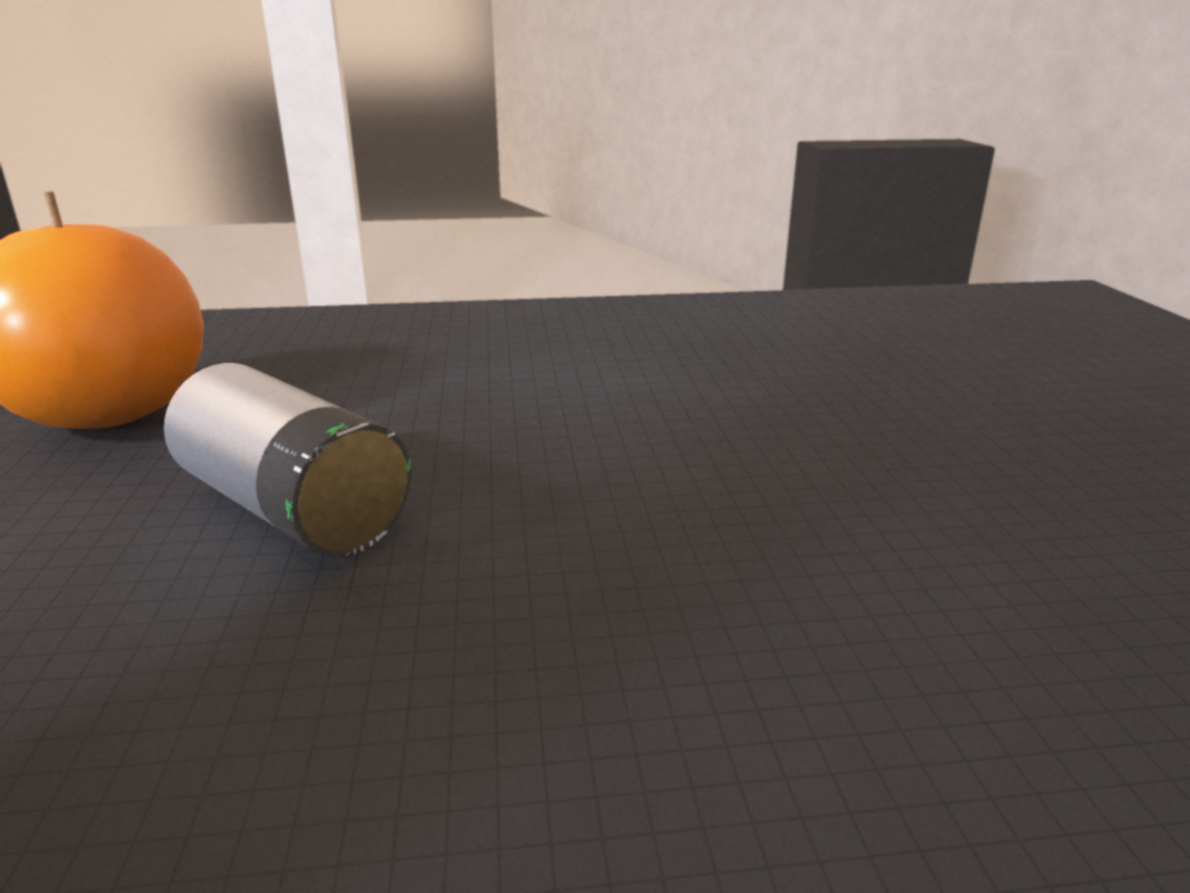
the battery at (290, 457) distance from lens - 7.4 inches
direct distance the spot at pixel (1088, 658)–the battery at (290, 457) - 6.8 inches
closer to viewer the spot at pixel (696, 343) vs the spot at pixel (237, 514) - the spot at pixel (237, 514)
the spot at pixel (1088, 658) camera depth - 6.7 inches
point-to-point distance the spot at pixel (65, 391)–the spot at pixel (237, 514) - 2.7 inches
closer: the spot at pixel (897, 4) or the spot at pixel (1070, 172) - the spot at pixel (1070, 172)
